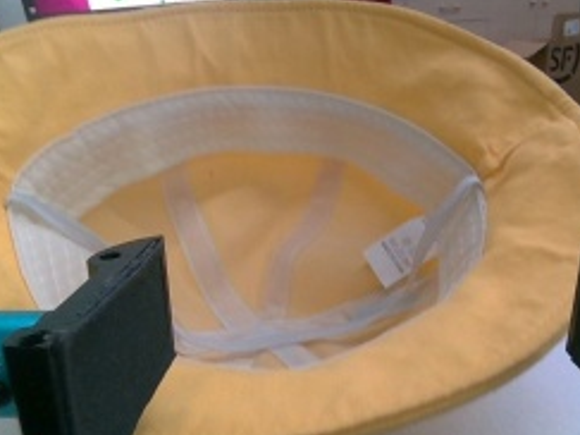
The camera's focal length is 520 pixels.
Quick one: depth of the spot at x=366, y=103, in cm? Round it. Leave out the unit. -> 23
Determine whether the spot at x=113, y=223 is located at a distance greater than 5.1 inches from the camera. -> yes
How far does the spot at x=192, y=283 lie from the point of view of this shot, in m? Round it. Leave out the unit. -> 0.23
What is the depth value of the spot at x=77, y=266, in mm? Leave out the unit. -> 173
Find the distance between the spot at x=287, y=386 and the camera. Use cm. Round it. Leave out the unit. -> 11
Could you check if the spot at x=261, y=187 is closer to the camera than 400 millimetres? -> yes
